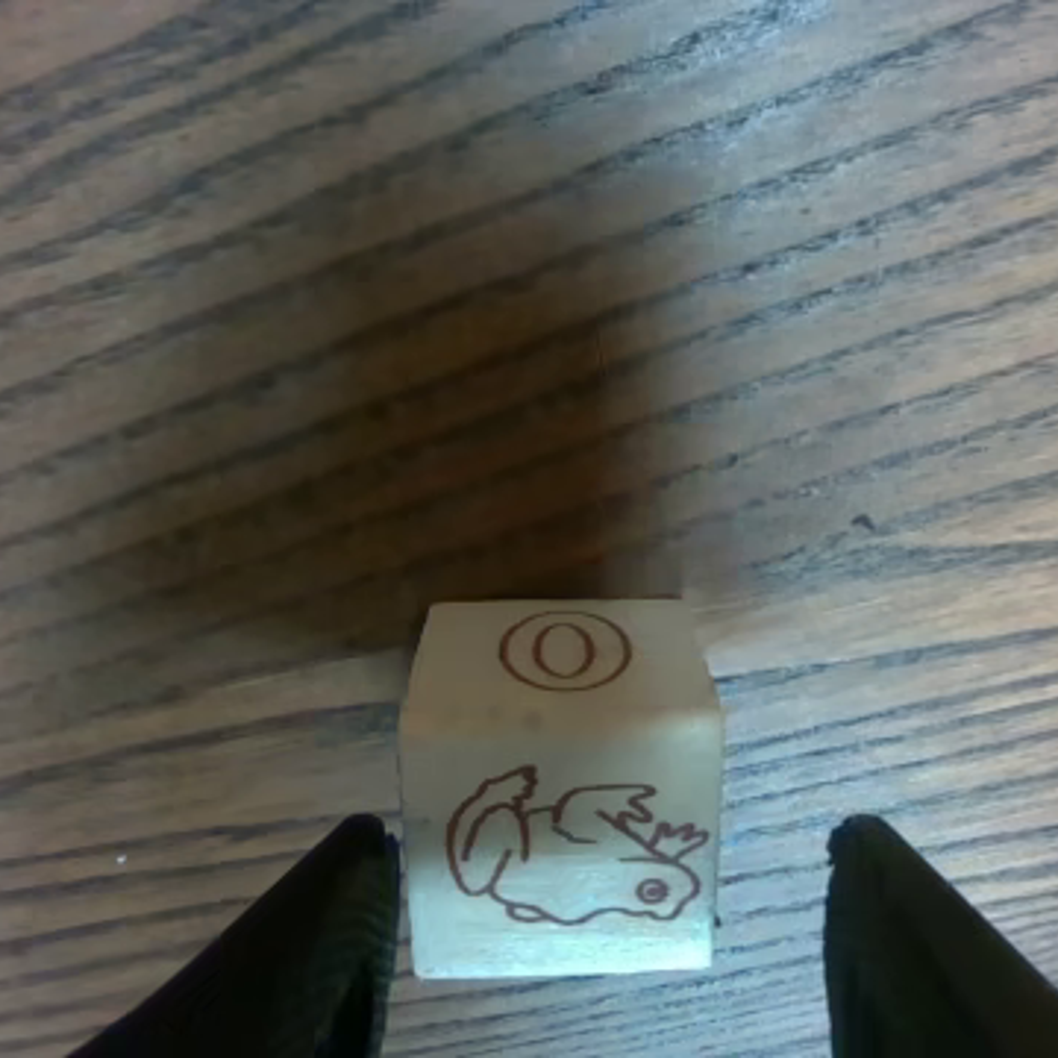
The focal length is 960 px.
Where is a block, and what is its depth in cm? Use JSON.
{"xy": [559, 715], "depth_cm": 9.0}
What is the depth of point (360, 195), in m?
0.102
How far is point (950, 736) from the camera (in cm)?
12.4
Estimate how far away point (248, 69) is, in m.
0.098
